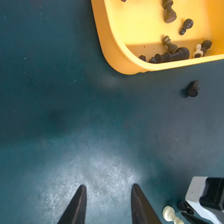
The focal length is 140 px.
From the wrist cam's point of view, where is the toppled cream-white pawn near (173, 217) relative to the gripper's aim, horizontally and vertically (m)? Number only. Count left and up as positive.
[-0.104, -0.141]
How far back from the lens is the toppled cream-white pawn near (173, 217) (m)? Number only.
0.216
